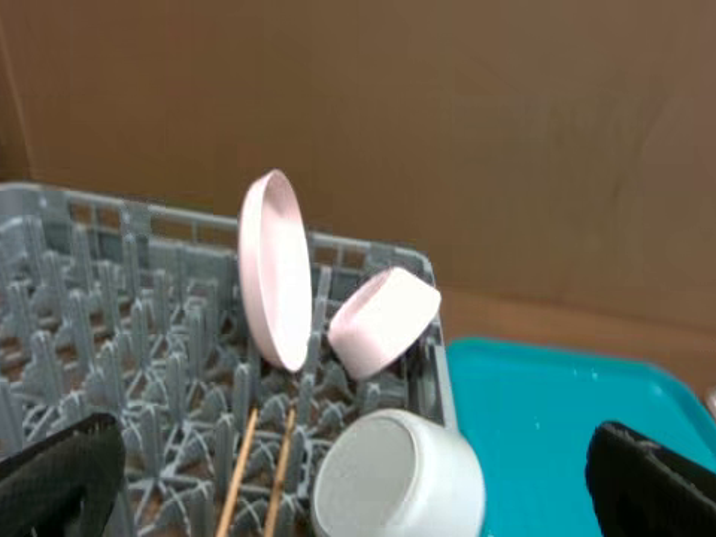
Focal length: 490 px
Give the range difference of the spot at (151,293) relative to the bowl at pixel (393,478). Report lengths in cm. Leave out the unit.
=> 26.5
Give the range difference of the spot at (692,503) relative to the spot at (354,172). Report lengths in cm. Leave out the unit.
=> -55.8
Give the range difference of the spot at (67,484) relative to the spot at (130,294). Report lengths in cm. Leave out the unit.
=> -46.4
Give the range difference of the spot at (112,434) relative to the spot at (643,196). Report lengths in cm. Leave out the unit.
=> -52.5
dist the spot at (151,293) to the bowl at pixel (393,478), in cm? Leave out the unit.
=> 38.3
